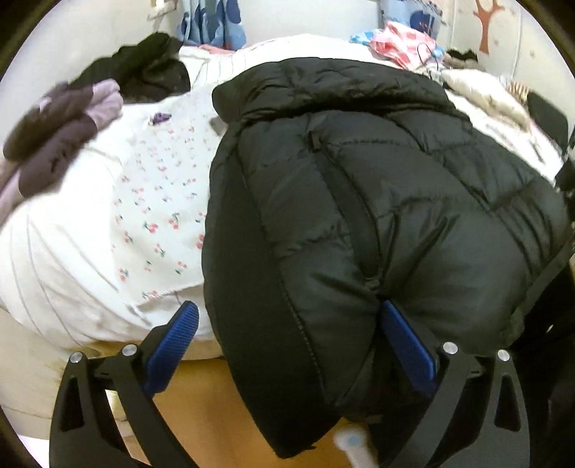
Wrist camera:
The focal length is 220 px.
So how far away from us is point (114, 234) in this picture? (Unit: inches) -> 7.7 inches.
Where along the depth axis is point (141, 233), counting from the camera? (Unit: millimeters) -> 197 millimeters.
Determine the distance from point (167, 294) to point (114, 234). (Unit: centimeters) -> 10.1 centimeters.
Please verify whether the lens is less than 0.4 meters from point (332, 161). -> Yes.
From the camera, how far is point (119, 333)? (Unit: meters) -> 0.199 meters.
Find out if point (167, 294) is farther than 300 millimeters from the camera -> No.
